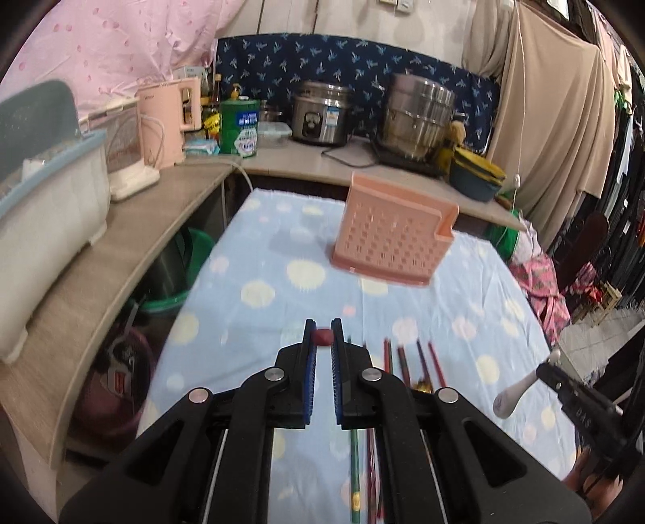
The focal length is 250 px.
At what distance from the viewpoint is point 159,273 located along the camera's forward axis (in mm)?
526

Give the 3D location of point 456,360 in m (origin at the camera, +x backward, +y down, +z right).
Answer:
(-0.305, 0.144, 0.195)

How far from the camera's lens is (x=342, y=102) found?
2.655ft

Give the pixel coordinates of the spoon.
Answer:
(519,394)

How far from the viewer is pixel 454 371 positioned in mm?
290

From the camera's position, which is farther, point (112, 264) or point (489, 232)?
point (489, 232)

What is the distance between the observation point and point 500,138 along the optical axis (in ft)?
2.951

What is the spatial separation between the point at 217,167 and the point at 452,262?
61.4 centimetres

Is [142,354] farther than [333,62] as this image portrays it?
No

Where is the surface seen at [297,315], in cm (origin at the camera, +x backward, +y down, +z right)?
(-32.8, 7.2, -3.4)

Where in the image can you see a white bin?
[44,209]

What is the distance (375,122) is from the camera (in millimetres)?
1089

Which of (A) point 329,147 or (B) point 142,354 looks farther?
(A) point 329,147

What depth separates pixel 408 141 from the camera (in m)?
0.792

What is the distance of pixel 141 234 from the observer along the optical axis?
333mm

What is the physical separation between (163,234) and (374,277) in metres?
0.359

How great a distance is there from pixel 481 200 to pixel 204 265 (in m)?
0.943

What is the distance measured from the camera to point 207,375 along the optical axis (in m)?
0.241

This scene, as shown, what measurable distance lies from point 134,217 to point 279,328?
349mm

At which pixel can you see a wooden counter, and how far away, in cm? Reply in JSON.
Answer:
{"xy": [121, 257], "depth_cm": 28.7}
